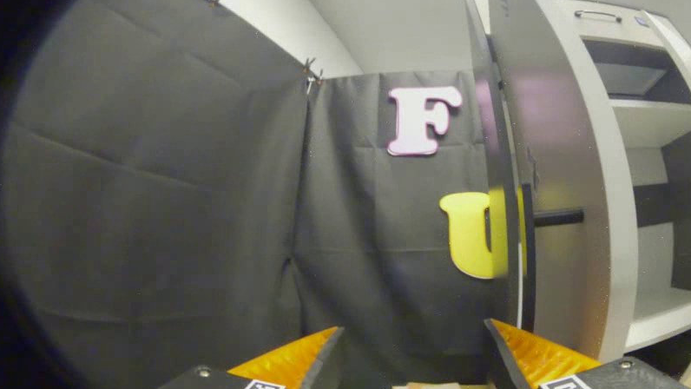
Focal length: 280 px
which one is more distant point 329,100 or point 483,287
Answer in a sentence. Point 329,100 is the more distant one.
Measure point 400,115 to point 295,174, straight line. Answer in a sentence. It's about 48.8 cm.
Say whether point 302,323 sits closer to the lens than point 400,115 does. yes
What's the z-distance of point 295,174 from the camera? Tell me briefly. 106.3 cm from the camera.
